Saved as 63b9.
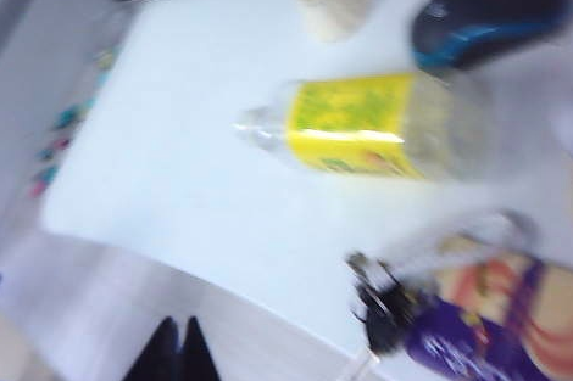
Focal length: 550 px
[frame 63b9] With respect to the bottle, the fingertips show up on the left side of the frame.
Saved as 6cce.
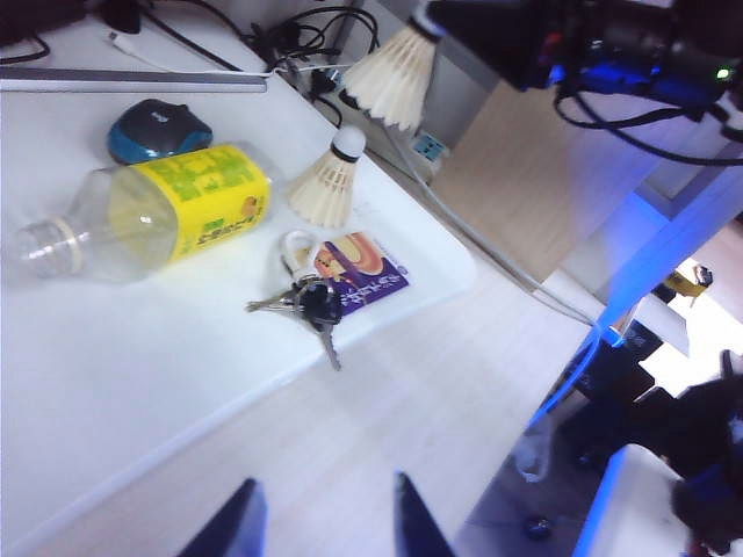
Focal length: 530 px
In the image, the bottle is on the left.
